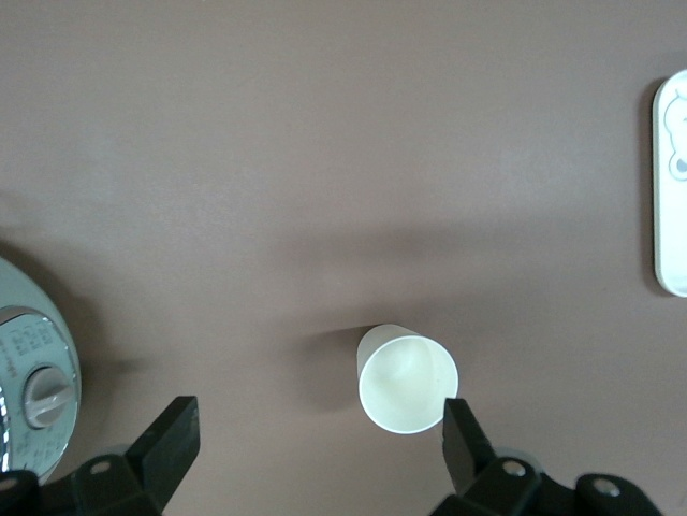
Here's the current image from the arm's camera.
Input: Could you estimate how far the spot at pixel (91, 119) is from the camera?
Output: approx. 0.345m
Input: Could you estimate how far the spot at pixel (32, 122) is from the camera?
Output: approx. 0.340m
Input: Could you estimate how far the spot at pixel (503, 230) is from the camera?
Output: approx. 0.400m
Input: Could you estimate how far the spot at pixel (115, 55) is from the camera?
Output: approx. 0.343m
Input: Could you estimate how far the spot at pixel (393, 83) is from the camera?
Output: approx. 0.375m
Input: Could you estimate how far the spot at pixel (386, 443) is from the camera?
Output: approx. 0.404m
